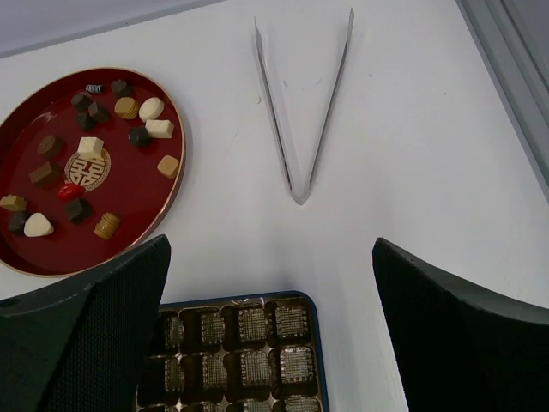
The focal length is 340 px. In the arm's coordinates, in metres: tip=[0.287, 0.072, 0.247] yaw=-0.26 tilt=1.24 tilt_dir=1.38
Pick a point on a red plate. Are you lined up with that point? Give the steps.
Red plate: pixel (137, 192)
Spot straight below the gripper: (311, 296)
Gap right in the image ≈ -0.220 m
Gap up in the image ≈ 0.131 m
Image right, in the arm's axes = (cos(yaw), sin(yaw)) = (cos(-0.26), sin(-0.26)) = (0.966, -0.257)
Image up, in the arm's axes = (-sin(yaw), cos(yaw)) = (0.257, 0.966)
Move = gap right × image right + gap up × image up = -0.220 × (0.966, -0.257) + 0.131 × (0.257, 0.966) = (-0.179, 0.183) m
Target = tip + move = (0.287, 0.072) + (-0.179, 0.183) = (0.108, 0.255) m
Length of the move = √((-0.179)² + 0.183²) = 0.256 m
Lined up (within 0.02 m)? 0.256 ≥ 0.02, so no
